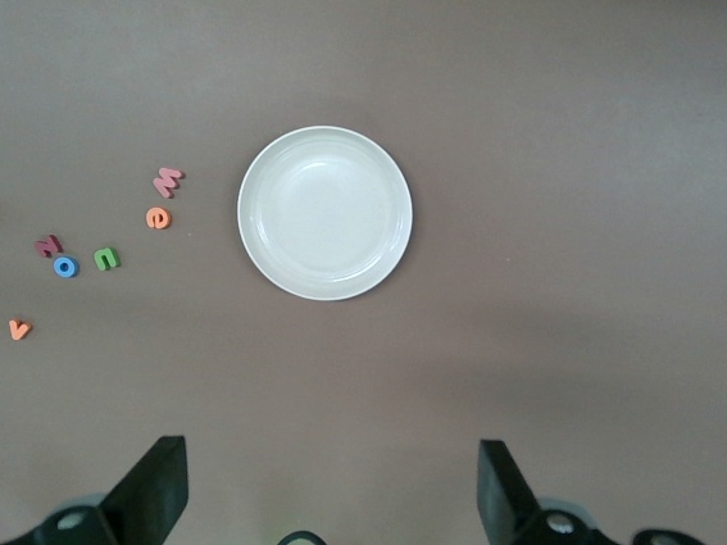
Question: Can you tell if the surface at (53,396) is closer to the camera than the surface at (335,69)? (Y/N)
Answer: N

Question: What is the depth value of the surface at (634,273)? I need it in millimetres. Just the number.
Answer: 599

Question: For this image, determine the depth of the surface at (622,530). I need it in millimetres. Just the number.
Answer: 671

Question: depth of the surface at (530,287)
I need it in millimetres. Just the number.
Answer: 605

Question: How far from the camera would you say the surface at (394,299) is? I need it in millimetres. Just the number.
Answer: 611

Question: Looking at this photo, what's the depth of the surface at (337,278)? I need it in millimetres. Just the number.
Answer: 600

